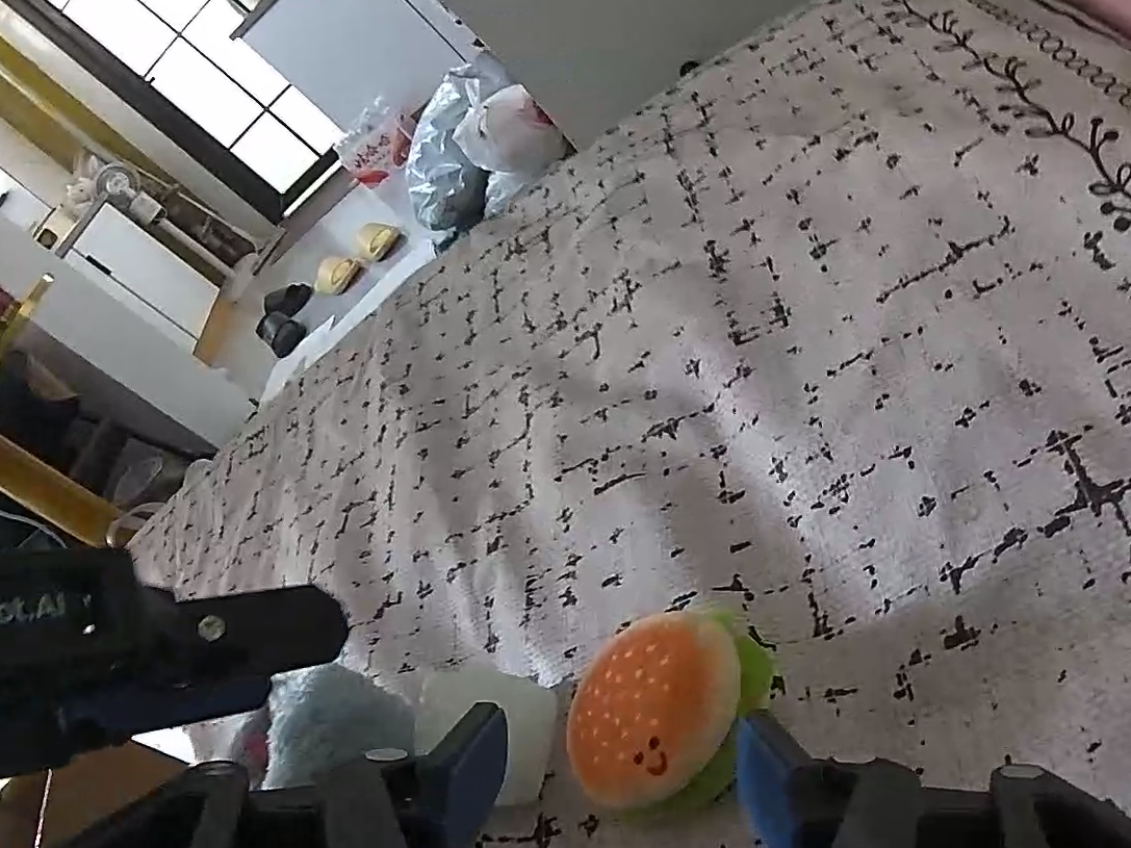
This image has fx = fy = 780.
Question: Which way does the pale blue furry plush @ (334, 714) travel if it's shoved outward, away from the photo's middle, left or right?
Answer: left

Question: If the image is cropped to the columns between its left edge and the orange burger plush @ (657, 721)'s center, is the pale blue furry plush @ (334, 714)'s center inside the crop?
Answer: yes

